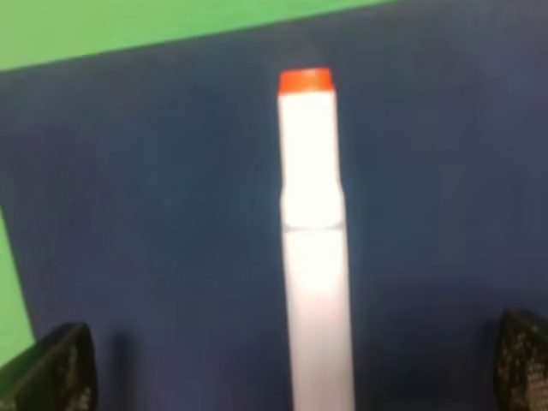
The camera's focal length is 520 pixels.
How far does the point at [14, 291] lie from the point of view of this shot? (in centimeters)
17.3 centimeters

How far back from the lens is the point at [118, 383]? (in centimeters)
15.4 centimeters

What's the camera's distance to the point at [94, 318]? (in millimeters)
152 millimeters

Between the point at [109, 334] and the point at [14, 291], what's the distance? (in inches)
1.7 inches

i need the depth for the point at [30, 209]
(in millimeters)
150 millimeters

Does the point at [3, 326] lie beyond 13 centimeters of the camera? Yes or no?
yes

